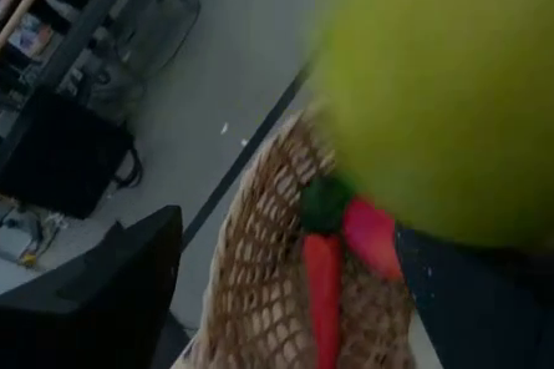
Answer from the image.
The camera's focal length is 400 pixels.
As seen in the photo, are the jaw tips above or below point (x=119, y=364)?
above
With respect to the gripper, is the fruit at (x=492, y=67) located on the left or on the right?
right
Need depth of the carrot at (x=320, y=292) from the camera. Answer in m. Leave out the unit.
0.384
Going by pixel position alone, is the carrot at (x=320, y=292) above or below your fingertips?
below
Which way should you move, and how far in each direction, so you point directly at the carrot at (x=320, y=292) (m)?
0.049 right, then 0.196 down
